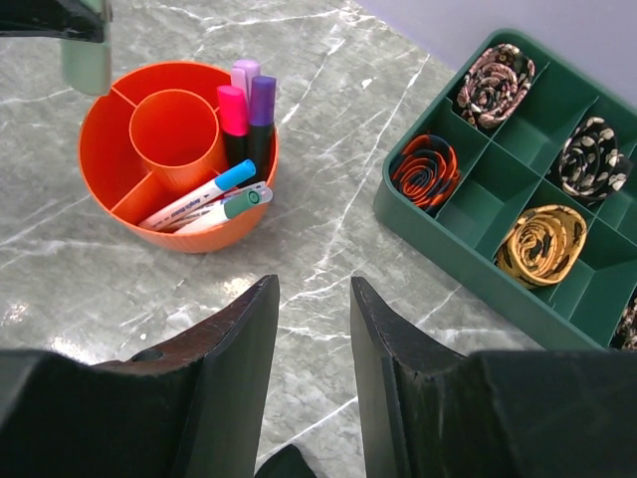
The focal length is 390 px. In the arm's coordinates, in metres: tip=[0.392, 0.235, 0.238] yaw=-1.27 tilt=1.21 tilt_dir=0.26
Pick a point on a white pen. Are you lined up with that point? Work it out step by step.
White pen: at (244, 169)
Going straight down, the gripper lands at: (296, 337)
Gap right in the image ≈ -0.044 m
Gap up in the image ≈ 0.106 m
Image right, in the arm's axes = (cos(yaw), sin(yaw)) = (cos(-1.27), sin(-1.27)) = (0.296, -0.955)
Image up, in the arm's axes = (-sin(yaw), cos(yaw)) = (0.955, 0.296)
Move = gap right * image right + gap up * image up = -0.044 * (0.296, -0.955) + 0.106 * (0.955, 0.296) = (0.088, 0.073) m
Goal = tip + move = (0.392, 0.235) + (0.088, 0.073) = (0.480, 0.308) m
Length of the move = sqrt(0.088^2 + 0.073^2) = 0.114 m
Lined up (within 0.02 m)? 0.114 >= 0.02, so no
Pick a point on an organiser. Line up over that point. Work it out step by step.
Organiser: at (166, 80)
Going straight down, the gripper lands at: (296, 337)
Gap right in the image ≈ -0.118 m
Gap up in the image ≈ 0.199 m
Image right, in the arm's axes = (cos(yaw), sin(yaw)) = (cos(-1.27), sin(-1.27)) = (0.296, -0.955)
Image up, in the arm's axes = (-sin(yaw), cos(yaw)) = (0.955, 0.296)
Move = gap right * image right + gap up * image up = -0.118 * (0.296, -0.955) + 0.199 * (0.955, 0.296) = (0.155, 0.172) m
Goal = tip + move = (0.392, 0.235) + (0.155, 0.172) = (0.547, 0.407) m
Length of the move = sqrt(0.155^2 + 0.172^2) = 0.232 m
Lined up to begin with (within 0.02 m)? 0.232 >= 0.02, so no
